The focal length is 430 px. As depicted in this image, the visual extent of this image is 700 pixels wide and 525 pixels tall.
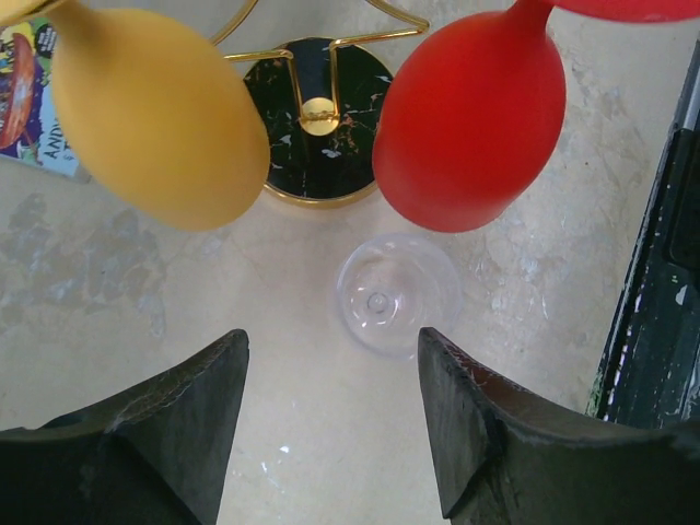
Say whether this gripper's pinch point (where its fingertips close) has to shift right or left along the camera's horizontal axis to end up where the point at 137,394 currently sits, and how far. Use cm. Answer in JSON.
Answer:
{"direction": "left", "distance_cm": 3.8}

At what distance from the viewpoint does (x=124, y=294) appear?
0.362 meters

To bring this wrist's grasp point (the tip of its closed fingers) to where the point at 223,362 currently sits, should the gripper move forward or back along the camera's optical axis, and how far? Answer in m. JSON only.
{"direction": "back", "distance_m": 0.029}

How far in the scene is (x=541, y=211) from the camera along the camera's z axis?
1.273ft

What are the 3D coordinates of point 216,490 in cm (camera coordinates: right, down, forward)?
(-3.7, 6.0, 11.3)

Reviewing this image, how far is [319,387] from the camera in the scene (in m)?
0.360

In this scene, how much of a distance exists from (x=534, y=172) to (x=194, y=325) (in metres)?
0.296

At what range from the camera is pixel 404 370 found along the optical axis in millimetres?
365

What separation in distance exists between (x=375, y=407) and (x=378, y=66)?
0.298 metres

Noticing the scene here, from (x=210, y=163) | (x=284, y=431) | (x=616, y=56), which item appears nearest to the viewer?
(x=210, y=163)

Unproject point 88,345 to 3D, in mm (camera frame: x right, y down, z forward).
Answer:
(-226, 67, 356)

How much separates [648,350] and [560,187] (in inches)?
6.45

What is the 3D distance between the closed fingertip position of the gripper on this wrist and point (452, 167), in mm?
82

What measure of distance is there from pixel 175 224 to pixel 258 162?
0.183 feet

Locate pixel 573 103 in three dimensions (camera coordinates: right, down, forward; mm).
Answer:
(209, -156, 403)

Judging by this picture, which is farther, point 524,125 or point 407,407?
point 407,407

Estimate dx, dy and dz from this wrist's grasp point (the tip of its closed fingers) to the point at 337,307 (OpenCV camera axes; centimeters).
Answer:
(-0.7, 1.1, 22.0)

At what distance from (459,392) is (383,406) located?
28.1 centimetres

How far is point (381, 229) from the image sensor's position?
1.244ft

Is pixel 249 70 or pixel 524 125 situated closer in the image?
pixel 524 125

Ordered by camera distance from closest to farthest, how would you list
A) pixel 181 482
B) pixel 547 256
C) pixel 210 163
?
pixel 181 482 → pixel 210 163 → pixel 547 256

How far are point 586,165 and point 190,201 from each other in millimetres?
362

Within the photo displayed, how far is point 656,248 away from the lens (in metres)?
0.385

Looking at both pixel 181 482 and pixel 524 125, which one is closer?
pixel 181 482

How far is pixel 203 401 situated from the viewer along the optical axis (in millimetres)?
103

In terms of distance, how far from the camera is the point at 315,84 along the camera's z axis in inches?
14.59

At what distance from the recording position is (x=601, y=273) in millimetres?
383
